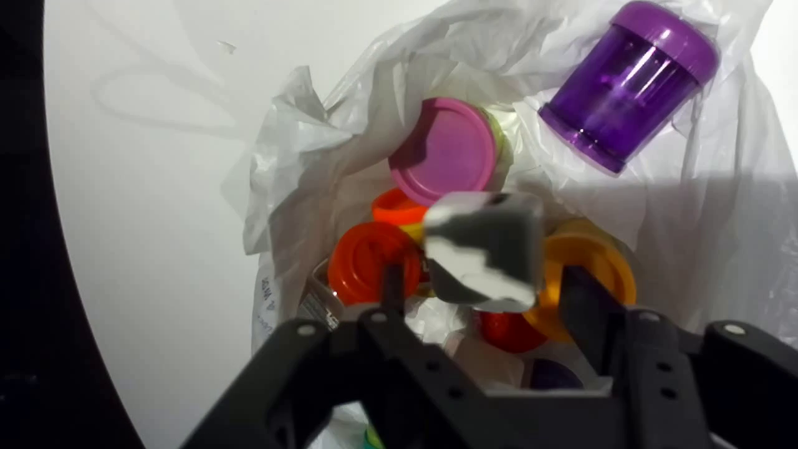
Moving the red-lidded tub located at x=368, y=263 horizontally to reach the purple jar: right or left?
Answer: right
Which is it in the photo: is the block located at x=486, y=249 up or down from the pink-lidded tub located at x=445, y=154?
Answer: down
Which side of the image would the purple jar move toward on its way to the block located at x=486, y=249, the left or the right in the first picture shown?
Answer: left
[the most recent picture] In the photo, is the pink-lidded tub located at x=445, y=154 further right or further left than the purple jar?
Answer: left
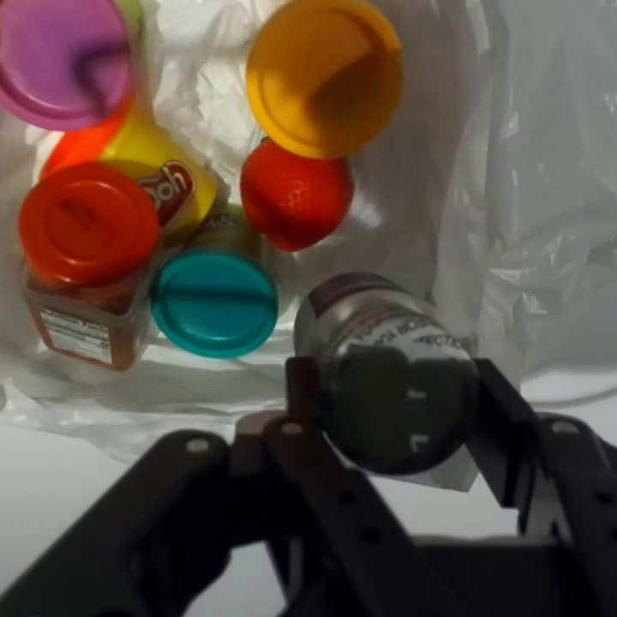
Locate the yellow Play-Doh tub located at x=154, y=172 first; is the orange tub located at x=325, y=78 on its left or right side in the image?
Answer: right
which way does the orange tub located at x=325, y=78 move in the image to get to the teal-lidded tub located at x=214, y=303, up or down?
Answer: down
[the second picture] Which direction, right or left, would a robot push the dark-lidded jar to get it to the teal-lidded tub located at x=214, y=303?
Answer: left
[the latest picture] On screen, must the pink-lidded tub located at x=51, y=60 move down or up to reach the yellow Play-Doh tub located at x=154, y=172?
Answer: down
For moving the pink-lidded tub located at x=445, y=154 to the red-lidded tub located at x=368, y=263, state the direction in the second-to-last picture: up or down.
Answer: down
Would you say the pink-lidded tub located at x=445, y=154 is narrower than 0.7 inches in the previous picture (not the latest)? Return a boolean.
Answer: false
